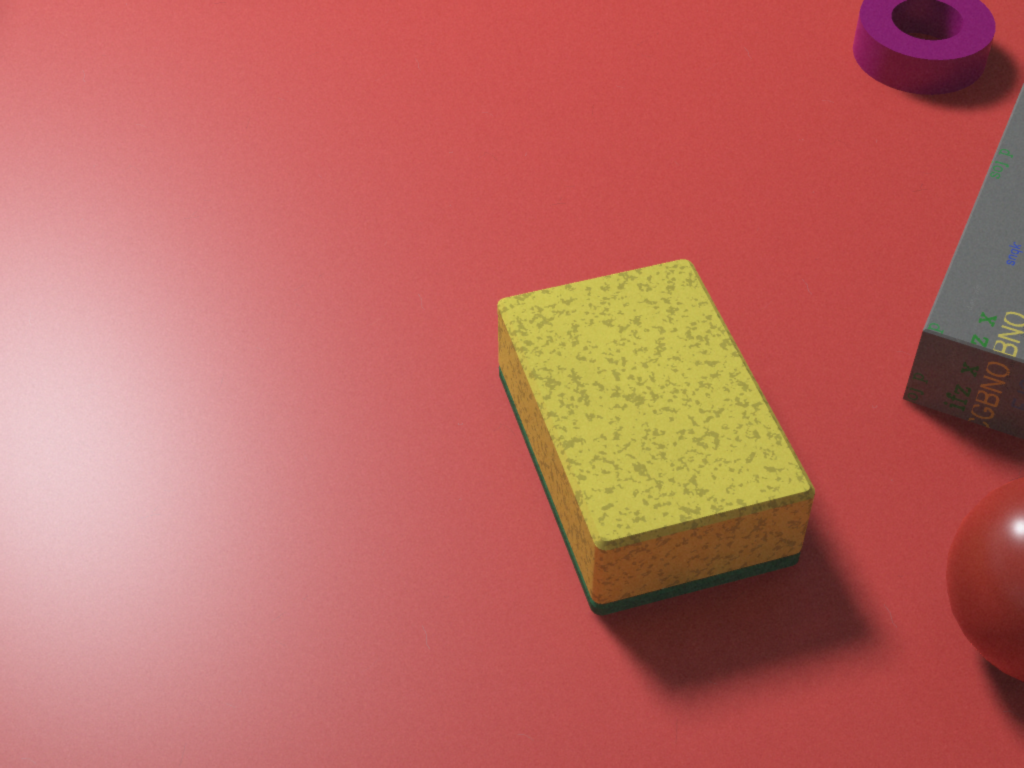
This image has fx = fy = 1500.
Query: What's the z-distance of the sponge at pixel column 650, row 436 from the camera?
A) 27.6 cm
B) 48.8 cm
Result: B
Query: Say the depth of the surface at column 963, row 373.
A) 132.1 cm
B) 83.4 cm
C) 52.7 cm
Result: C
Query: How far back from the lens is the surface at column 686, row 498?
A) 47.1 cm
B) 102.6 cm
Result: A
Query: Compute the depth of the surface at column 904, row 465 in camera coordinates.
A) 111.7 cm
B) 235.6 cm
C) 25.1 cm
D) 53.0 cm
Result: D
Query: does the camera sit more than 120 cm from the surface at column 1002, row 388
A) Yes
B) No
Result: B
